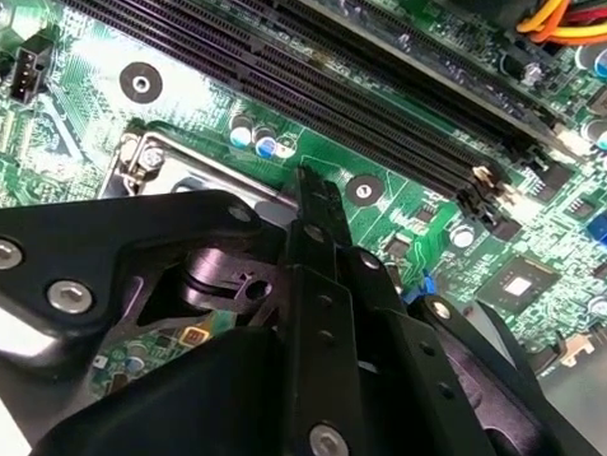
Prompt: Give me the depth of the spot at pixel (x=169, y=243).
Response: About 93 mm

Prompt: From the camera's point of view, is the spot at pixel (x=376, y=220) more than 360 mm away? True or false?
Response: False

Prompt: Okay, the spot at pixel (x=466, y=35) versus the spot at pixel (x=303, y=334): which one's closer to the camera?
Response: The spot at pixel (x=303, y=334)

